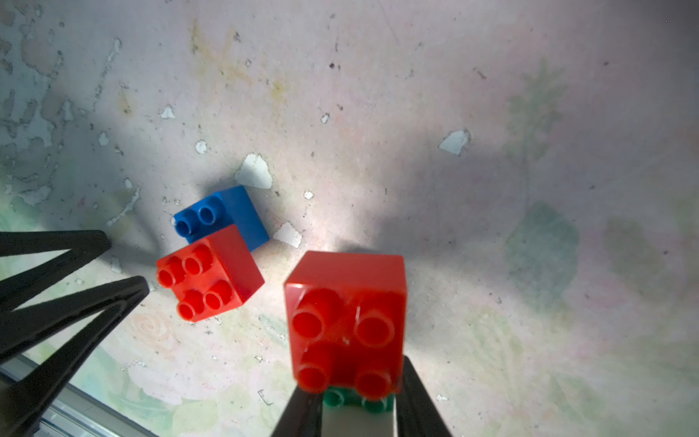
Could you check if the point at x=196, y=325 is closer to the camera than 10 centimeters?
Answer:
No.
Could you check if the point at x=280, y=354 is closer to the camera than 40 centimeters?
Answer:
Yes.
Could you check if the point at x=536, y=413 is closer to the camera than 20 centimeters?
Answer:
Yes.
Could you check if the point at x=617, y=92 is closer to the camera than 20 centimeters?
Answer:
Yes.
